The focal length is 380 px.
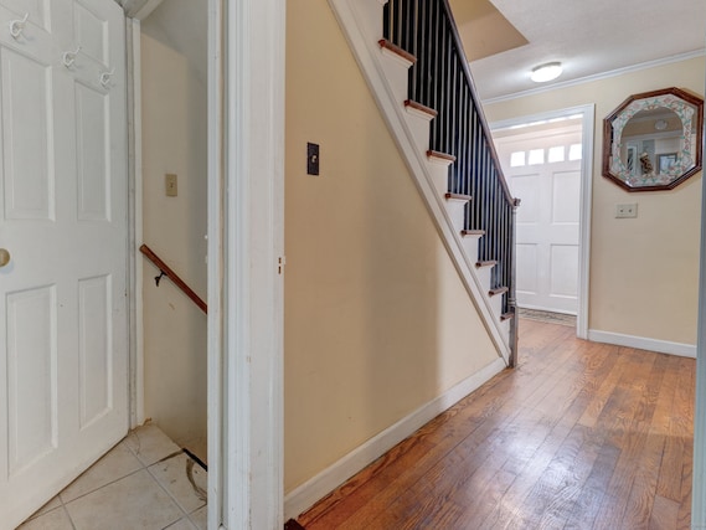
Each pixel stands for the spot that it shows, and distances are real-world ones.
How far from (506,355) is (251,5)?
2417mm

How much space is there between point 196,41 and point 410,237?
49.2 inches

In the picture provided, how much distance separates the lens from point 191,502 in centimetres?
133

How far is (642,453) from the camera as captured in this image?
1.58m

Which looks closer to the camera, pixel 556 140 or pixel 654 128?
pixel 654 128

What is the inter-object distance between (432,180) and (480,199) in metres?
0.67

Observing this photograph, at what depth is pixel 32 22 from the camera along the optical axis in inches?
48.1

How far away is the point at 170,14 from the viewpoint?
163 centimetres

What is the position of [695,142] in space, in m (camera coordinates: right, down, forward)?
(2.49, -0.89, 2.74)

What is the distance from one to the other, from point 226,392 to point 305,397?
29 cm

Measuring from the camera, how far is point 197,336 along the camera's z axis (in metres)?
1.74

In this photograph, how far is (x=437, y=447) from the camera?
163cm

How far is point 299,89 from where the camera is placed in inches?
45.9

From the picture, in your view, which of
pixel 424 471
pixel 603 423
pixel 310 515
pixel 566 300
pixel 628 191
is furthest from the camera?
pixel 566 300

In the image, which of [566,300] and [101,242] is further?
[566,300]

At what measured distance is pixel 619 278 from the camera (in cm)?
309

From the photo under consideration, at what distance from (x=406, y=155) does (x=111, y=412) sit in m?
1.65

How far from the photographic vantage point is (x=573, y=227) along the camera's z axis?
4208mm

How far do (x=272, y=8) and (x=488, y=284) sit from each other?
1857mm

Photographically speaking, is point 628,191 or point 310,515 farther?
point 628,191

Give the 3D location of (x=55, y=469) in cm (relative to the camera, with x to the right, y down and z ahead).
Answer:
(-104, 71, 133)

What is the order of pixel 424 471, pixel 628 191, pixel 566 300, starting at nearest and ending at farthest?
pixel 424 471 → pixel 628 191 → pixel 566 300

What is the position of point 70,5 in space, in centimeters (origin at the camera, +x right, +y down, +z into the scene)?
(-101, -92, 136)
